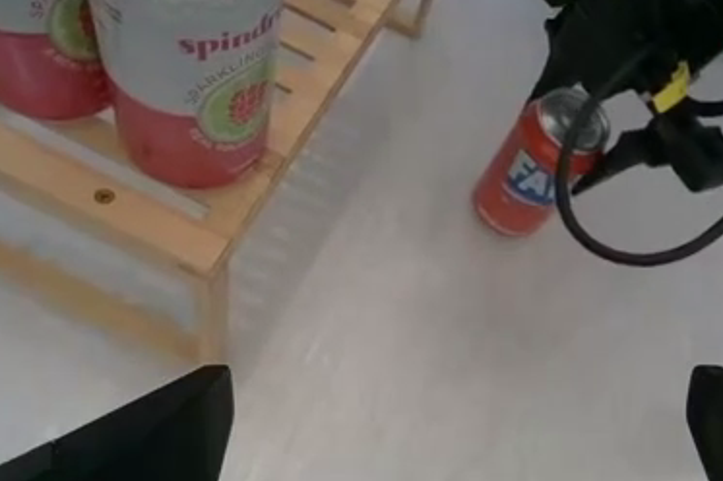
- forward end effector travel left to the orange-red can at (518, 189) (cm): 36
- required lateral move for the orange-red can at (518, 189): right
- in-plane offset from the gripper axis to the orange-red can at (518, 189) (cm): 8 right and 4 down
